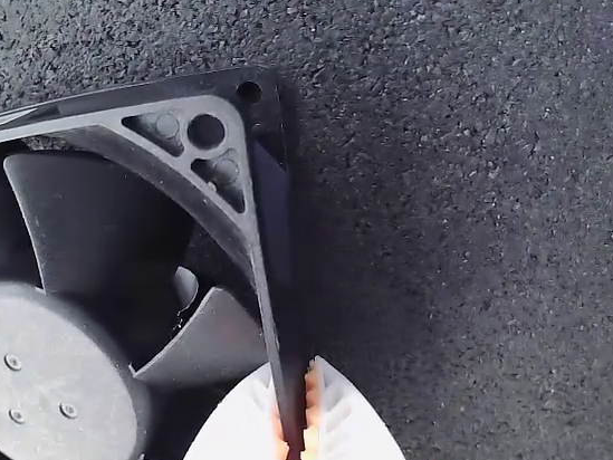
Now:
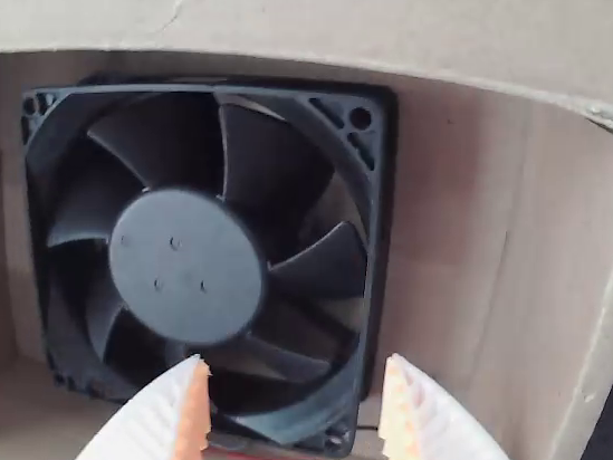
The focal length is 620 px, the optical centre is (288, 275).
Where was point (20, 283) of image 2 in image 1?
out of view
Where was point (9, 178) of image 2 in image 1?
out of view
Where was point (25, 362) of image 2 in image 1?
out of view
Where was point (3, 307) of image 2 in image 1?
out of view
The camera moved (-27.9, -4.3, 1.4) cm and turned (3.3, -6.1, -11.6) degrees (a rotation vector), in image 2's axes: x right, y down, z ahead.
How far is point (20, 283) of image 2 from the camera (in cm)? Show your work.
In image 1: out of view, so can't triangulate
Estimated depth ≈ 20.3 cm
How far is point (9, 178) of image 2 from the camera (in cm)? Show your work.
In image 1: out of view, so can't triangulate
Estimated depth ≈ 18.8 cm
